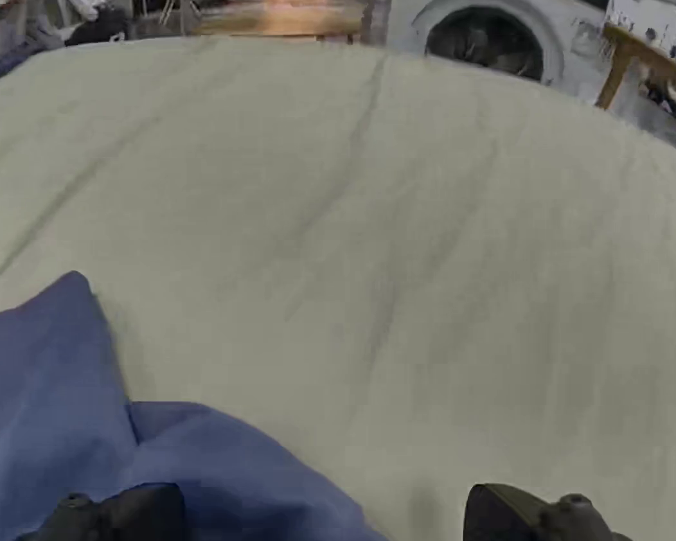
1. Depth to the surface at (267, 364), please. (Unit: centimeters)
14.8 cm
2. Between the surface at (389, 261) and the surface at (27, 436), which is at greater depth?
the surface at (389, 261)
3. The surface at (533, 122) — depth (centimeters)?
35.6 cm
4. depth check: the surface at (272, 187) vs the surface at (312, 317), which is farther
the surface at (272, 187)
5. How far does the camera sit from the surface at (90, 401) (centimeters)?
12.1 cm
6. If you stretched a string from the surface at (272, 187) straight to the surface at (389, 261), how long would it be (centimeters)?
9.2 cm
